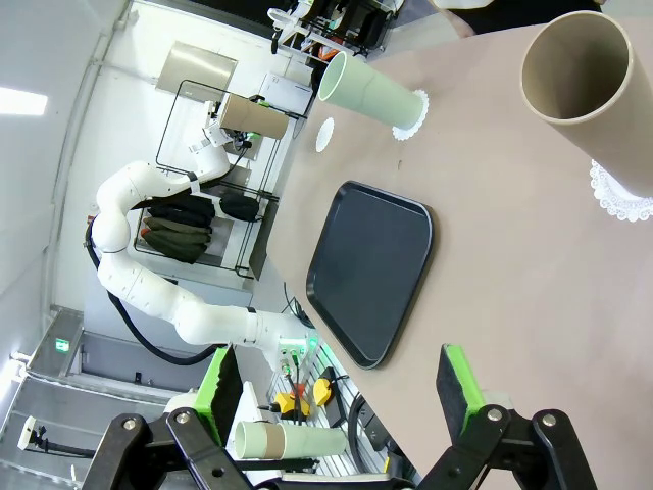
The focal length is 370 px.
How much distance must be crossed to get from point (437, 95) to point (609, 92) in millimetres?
359

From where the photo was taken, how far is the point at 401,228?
1.829ft

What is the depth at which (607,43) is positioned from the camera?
0.17 metres

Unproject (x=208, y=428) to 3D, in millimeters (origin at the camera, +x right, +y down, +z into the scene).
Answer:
(-37, 52, 101)

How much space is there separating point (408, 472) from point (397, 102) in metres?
0.64

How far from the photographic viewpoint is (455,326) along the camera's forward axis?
0.42 meters

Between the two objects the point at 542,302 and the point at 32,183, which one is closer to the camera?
the point at 542,302

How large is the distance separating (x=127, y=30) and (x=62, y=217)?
7.705 ft

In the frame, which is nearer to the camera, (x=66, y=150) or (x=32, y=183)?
(x=32, y=183)

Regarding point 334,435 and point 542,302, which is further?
point 334,435

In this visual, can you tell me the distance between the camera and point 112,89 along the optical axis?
3406mm

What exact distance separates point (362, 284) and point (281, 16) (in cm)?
284.2

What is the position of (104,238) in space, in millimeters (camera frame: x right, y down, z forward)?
(-533, -46, 769)

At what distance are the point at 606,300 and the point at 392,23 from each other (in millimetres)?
3080

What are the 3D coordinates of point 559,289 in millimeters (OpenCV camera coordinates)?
(222, 30, 305)

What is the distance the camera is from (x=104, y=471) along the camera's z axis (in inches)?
2.87

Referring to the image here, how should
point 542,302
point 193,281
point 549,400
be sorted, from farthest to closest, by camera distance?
point 193,281
point 542,302
point 549,400

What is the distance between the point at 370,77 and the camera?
0.52 metres

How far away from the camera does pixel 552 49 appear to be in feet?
0.64

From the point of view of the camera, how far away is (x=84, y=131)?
3418 mm

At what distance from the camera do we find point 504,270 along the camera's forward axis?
0.37 meters

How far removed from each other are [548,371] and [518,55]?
0.39 metres

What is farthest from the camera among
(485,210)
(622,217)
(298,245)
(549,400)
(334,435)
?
(298,245)
